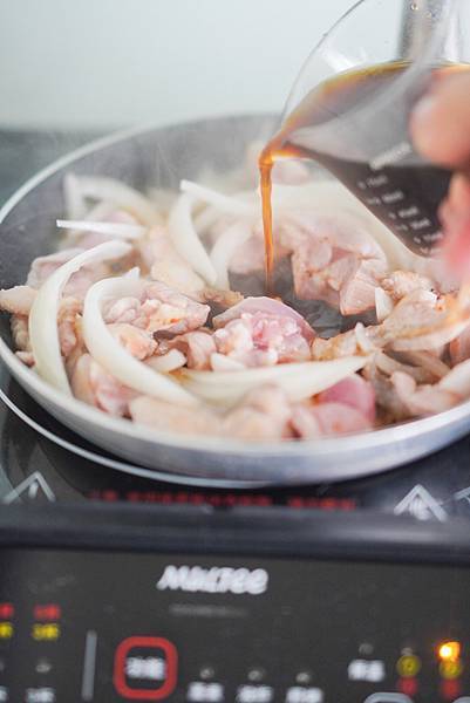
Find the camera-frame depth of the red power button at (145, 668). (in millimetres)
558 millimetres
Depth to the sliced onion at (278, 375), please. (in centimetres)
59.9 centimetres
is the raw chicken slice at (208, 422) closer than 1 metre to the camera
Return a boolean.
True
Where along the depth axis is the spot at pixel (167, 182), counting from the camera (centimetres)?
75.5 centimetres
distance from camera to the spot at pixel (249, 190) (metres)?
0.752 metres
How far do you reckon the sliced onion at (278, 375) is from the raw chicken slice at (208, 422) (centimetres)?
4.4 centimetres
